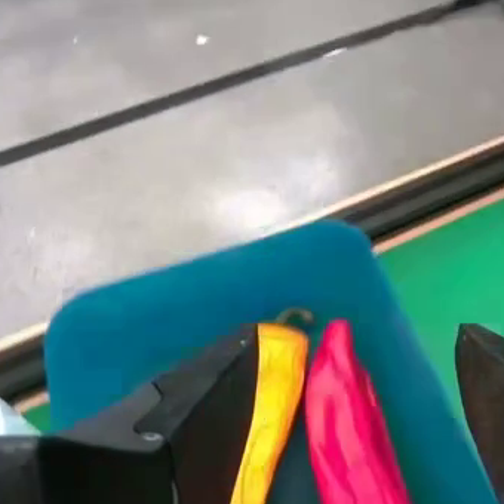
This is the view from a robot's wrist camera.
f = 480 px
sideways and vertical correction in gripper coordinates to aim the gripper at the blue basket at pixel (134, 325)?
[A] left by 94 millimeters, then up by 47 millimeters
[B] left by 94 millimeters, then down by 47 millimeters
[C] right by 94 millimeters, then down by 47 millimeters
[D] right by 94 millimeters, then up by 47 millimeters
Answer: B
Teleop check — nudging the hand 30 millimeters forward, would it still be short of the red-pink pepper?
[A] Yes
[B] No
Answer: A
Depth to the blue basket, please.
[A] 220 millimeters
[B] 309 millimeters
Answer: A
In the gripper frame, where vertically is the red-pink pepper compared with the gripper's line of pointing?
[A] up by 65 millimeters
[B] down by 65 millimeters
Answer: B
